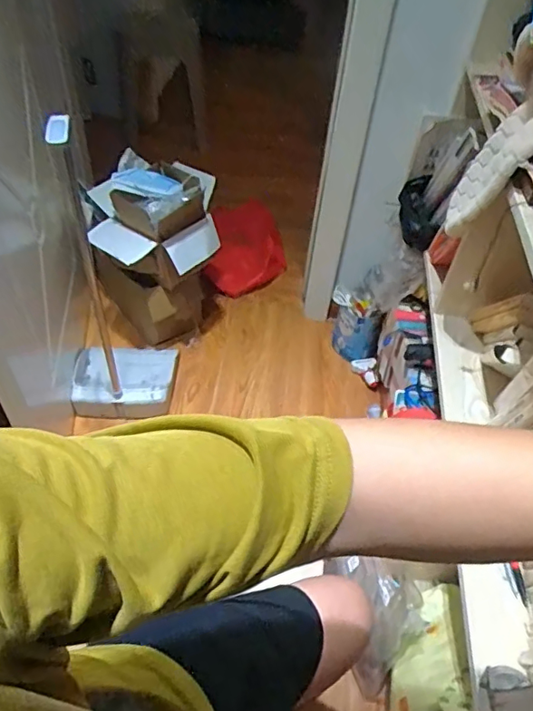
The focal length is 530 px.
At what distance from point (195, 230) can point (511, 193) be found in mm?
800

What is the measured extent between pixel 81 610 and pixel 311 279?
1.448 meters

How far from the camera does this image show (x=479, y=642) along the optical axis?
2.246ft

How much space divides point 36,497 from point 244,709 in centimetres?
48.0

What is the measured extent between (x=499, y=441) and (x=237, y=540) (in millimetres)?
132

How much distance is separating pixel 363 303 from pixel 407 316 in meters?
0.168

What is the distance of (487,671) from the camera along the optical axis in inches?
25.86

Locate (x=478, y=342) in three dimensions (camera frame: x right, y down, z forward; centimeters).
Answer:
(42.1, -2.6, 105.9)

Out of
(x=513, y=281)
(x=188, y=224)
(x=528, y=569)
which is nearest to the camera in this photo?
(x=528, y=569)

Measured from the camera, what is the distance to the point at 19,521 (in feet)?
0.626

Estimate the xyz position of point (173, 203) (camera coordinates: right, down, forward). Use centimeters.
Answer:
(-22.5, -36.7, 128.7)

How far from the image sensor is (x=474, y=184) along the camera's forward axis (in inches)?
33.25

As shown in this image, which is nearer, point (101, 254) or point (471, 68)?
point (471, 68)

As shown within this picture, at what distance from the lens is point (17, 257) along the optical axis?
124.8cm

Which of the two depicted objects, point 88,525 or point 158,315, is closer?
point 88,525

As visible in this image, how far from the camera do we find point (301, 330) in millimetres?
1710

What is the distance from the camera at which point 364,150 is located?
123.3cm

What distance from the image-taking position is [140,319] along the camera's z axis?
60.29 inches

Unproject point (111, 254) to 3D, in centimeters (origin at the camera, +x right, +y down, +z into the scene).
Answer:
(-38.2, -24.8, 130.8)

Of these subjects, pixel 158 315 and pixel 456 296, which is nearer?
pixel 456 296

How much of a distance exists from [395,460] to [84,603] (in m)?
0.154

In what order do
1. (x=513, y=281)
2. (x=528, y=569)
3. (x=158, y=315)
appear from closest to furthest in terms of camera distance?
(x=528, y=569) < (x=513, y=281) < (x=158, y=315)

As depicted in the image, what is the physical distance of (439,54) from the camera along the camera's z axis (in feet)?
3.559
